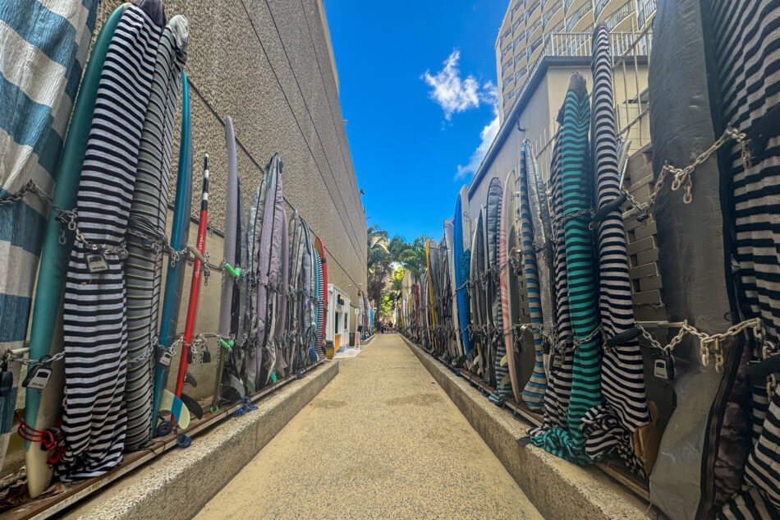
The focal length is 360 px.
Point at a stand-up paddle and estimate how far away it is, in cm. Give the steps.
Position in the image: (195, 279)
Endpoints: (176, 417), (208, 154)
Size in pixels = √((208 − 176)² + (417 − 154)²) = 265 px
Real size ≈ 210.7 cm
Distance = focal length × real size ÷ size in pixels = 360 × 210.7 ÷ 265 = 286.2 cm
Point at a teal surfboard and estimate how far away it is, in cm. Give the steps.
Position in the image: (176, 245)
Endpoints: (153, 434), (185, 75)
Size in pixels = √((185 − 153)² + (434 − 75)²) = 360 px
Real size ≈ 275.6 cm
Distance = focal length × real size ÷ size in pixels = 360 × 275.6 ÷ 360 = 275.6 cm
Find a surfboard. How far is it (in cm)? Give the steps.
Position in the image: (53, 268)
Endpoints: (29, 490), (115, 9)
Size in pixels = √((115 − 29)² + (490 − 9)²) = 489 px
Real size ≈ 251.0 cm
Distance = focal length × real size ÷ size in pixels = 360 × 251.0 ÷ 489 = 184.8 cm
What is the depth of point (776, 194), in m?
1.43
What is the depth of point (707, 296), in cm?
166.5
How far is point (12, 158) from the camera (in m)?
1.65
